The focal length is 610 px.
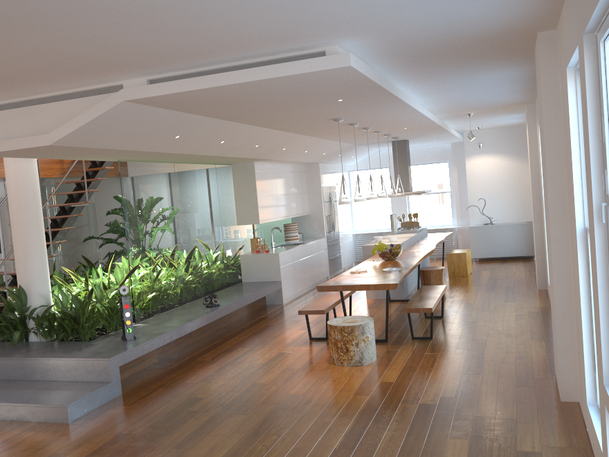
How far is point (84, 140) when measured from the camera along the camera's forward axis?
519 cm

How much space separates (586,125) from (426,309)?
3763 millimetres

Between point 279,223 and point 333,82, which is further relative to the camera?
point 279,223

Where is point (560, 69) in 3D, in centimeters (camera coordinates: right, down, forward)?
(178, -111, 427)

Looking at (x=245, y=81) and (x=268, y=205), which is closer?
(x=245, y=81)

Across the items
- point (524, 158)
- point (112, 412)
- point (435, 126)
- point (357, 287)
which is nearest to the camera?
point (112, 412)

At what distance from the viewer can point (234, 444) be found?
4.29 meters

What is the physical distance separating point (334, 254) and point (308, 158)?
2508 mm

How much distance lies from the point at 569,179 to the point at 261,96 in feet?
8.02

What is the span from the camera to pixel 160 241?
7.71 m

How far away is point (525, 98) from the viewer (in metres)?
8.18

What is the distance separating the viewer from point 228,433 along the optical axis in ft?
14.7

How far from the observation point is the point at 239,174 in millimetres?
9714

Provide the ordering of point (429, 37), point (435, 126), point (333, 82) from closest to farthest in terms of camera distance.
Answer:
1. point (429, 37)
2. point (333, 82)
3. point (435, 126)

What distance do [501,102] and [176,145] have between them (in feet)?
14.8

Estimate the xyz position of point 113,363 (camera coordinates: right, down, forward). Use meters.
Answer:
(-1.74, 1.23, 5.60)

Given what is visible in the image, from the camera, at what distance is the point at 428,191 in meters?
11.3

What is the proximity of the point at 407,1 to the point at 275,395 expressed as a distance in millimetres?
3390

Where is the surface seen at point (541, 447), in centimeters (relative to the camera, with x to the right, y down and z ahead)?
(148, 137, 382)

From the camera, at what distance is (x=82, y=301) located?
677cm

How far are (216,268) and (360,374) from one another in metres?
3.95

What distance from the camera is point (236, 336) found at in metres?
7.64

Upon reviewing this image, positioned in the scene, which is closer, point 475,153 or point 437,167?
point 475,153
